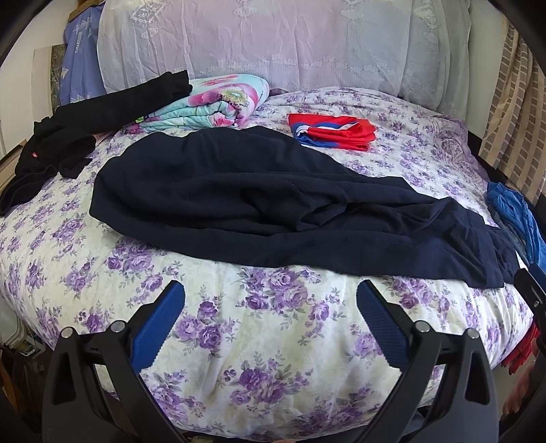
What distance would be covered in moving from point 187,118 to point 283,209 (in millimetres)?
477

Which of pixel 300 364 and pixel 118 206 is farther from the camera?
pixel 118 206

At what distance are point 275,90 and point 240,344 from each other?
0.954 m

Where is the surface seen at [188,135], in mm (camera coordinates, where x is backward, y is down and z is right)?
(-247, -117, -109)

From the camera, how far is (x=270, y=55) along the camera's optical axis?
68.4 cm

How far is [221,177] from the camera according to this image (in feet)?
0.684

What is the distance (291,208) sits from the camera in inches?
9.19

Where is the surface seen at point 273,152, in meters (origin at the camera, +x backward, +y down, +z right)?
(-0.297, -0.104, 0.005)

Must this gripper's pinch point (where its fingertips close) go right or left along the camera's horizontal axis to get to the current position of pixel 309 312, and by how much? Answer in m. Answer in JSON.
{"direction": "right", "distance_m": 0.036}

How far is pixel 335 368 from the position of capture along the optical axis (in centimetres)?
14.0

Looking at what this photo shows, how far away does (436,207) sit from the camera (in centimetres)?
24.3

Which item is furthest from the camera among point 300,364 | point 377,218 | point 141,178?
point 377,218

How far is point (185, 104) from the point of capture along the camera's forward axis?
49.9 centimetres

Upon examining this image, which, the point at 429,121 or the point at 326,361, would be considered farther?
the point at 429,121

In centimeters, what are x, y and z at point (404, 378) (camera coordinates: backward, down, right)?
(-4.0, 4.7, 4.1)

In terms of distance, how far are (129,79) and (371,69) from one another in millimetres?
1161

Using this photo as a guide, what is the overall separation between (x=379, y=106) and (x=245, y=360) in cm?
93.4

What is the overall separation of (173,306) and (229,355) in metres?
0.088

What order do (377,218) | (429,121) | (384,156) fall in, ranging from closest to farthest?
1. (377,218)
2. (384,156)
3. (429,121)

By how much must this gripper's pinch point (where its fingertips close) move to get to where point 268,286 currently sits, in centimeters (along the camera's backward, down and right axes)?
(-7.1, 2.7, -0.1)

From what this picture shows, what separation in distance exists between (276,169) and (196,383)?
27.6 cm

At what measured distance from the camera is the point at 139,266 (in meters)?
0.187

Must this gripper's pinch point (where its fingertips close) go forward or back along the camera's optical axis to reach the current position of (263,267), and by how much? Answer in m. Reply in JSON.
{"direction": "forward", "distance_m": 0.088}

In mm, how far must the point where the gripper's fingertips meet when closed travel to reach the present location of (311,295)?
80

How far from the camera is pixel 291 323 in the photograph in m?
0.172

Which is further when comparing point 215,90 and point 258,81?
point 258,81

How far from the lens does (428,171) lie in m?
0.474
